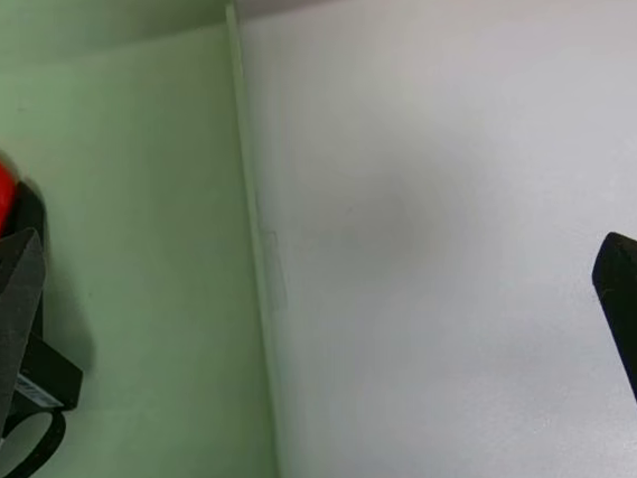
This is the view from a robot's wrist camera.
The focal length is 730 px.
> Estimate depth: the point at (333, 346). (in cm) No need to be exact.
28
> the depth at the point at (179, 99), in cm? No need to be exact.
30
> Estimate the distance between the camera and the point at (260, 181). (in cm) No need to be exact.
29
> Could you estimate how far the point at (270, 122) is from the camera, in cm? No need to be exact.
29
> Tell me the distance from the viewpoint to the point at (148, 376). (in cm) No need to be exact.
30
> Find the distance between the point at (399, 262) and the camera. (in cm) No need to be exact.
28
> Is the gap between the camera and the point at (525, 166) smaller than 10 cm?
No
